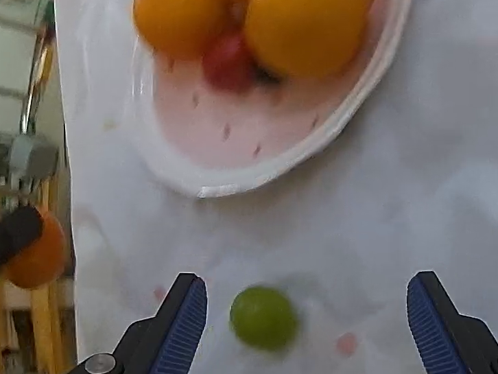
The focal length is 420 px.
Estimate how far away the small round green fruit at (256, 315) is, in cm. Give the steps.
Physical span ≈ 3.4 cm
Endpoints: (231, 304), (299, 334)
Span in pixels = √((299 − 231)² + (334 − 304)²) = 74 px
Distance from the camera = focal length × physical span ÷ span in pixels = 420 × 3.4 ÷ 74 = 19.3 cm
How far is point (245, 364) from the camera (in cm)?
19.6
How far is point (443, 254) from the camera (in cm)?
15.2
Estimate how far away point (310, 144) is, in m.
0.18
